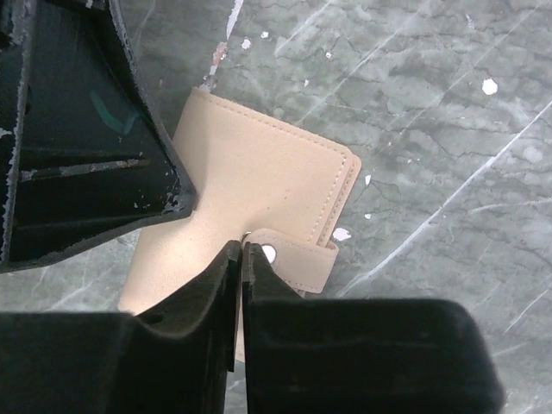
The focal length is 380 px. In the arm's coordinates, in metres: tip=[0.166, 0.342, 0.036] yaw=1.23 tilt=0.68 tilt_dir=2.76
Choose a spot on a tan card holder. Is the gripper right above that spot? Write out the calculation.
Tan card holder: pixel (272, 174)
Where the gripper would land: (244, 232)
Gap right in the image ≈ 0.013 m
Gap up in the image ≈ 0.029 m
Image right, in the arm's axes = (cos(yaw), sin(yaw)) = (cos(1.23), sin(1.23)) = (0.334, 0.942)
Image up, in the arm's axes = (-sin(yaw), cos(yaw)) = (-0.942, 0.334)
Move = gap right × image right + gap up × image up = 0.013 × (0.334, 0.942) + 0.029 × (-0.942, 0.334) = (-0.023, 0.022) m
New position = tip + move = (0.166, 0.342) + (-0.023, 0.022) = (0.143, 0.364) m
Length of the move = √((-0.023)² + 0.022²) = 0.032 m
Lined up (within 0.02 m)? 0.032 ≥ 0.02, so no
